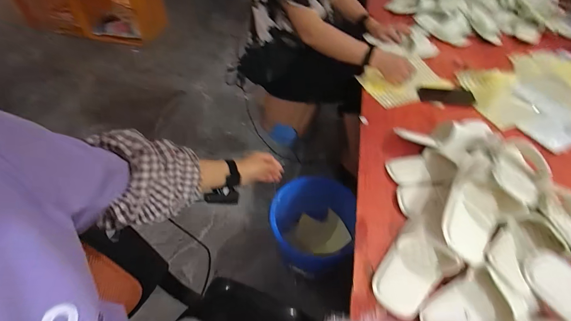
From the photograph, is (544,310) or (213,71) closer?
(544,310)

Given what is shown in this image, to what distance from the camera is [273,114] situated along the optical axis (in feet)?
5.802

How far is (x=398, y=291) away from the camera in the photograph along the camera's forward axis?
1.511 ft

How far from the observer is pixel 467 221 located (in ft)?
1.599

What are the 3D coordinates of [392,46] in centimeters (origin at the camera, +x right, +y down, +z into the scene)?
(39.8, -42.3, 101.5)

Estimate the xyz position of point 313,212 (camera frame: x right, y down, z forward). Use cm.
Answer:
(10.9, 20.2, 105.0)

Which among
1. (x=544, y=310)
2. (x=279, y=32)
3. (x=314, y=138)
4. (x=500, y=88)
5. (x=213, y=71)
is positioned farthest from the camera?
(x=213, y=71)

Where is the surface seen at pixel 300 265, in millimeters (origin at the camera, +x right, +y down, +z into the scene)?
(49, 339, 877)

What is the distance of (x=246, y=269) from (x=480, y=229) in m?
0.760

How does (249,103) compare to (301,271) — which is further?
(249,103)

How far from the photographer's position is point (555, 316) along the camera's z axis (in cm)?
40.8

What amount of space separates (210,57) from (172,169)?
164.5 centimetres

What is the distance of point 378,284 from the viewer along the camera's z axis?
46.9cm

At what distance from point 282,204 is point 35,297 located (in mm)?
775

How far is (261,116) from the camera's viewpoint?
180.1cm

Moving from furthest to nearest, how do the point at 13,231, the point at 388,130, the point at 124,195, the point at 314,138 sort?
the point at 314,138, the point at 388,130, the point at 124,195, the point at 13,231

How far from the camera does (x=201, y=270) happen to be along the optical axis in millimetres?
994

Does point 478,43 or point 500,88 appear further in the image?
point 478,43

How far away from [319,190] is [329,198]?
5.0 cm

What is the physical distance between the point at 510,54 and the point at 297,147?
0.988 meters

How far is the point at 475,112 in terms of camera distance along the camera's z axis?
811 millimetres

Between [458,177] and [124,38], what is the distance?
87.83 inches

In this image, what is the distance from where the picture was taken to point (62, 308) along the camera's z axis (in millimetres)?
196
